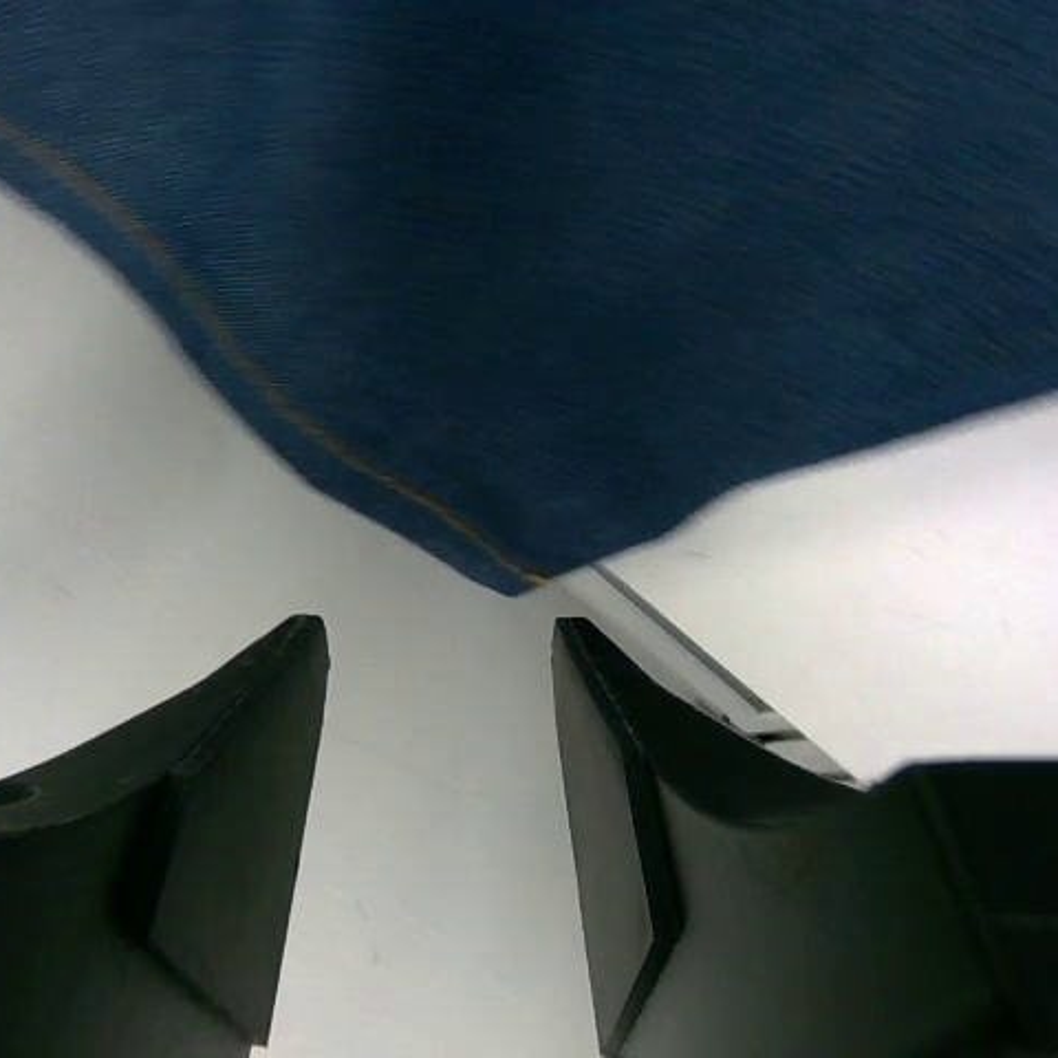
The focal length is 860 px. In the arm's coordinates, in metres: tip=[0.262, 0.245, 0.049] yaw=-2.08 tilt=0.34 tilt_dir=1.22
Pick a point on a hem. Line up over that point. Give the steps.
Hem: pixel (508, 552)
Spot straight below the gripper: (485, 506)
Offset right in the picture ≈ 0.005 m
Offset up in the picture ≈ -0.012 m
Picture right, in the arm's axes = (cos(yaw), sin(yaw)) = (cos(-2.08), sin(-2.08)) = (-0.487, -0.873)
Picture up, in the arm's axes = (-sin(yaw), cos(yaw)) = (0.873, -0.487)
Move = offset right × picture right + offset up × picture up = 0.005 × (-0.487, -0.873) + (-0.012) × (0.873, -0.487) = (-0.013, 0.001) m
Goal = tip + move = (0.262, 0.245) + (-0.013, 0.001) = (0.249, 0.246) m
Distance to move = √((-0.013)² + 0.001²) = 0.013 m
Lined up already (within 0.02 m)? 0.013 < 0.02, so yes
